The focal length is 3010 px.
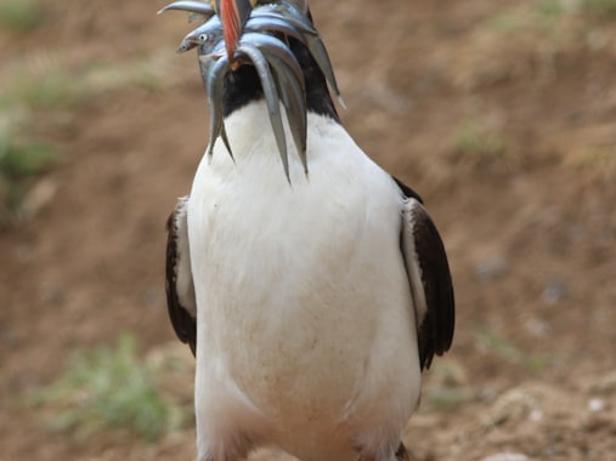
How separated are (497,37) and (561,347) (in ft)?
10.1

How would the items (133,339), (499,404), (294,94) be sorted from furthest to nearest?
1. (133,339)
2. (499,404)
3. (294,94)

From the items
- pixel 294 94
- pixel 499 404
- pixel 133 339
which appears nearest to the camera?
pixel 294 94

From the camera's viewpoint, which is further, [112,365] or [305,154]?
[112,365]

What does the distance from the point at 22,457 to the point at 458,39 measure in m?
4.17

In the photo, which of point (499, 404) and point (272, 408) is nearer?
point (272, 408)

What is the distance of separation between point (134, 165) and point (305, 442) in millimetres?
6142

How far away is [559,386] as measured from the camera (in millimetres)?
10606

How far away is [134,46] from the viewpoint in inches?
625

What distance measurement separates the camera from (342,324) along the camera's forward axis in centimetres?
719

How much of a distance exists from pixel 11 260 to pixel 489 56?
239 centimetres

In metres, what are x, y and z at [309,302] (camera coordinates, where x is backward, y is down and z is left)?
(-7.09, 0.17, 0.00)

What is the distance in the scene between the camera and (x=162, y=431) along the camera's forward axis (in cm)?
1067

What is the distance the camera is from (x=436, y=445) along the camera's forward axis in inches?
395

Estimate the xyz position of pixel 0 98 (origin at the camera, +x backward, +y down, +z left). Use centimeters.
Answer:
(-1498, -66, 153)

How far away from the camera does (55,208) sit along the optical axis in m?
13.8

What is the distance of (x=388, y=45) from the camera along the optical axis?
1467 cm

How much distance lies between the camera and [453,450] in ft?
32.3

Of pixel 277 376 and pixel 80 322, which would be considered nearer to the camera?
pixel 277 376

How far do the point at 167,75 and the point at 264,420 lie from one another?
24.4 ft

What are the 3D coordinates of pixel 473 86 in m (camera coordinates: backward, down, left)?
(-13.75, -0.66, -0.75)

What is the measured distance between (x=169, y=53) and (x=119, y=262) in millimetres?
2525

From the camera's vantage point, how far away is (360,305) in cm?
720
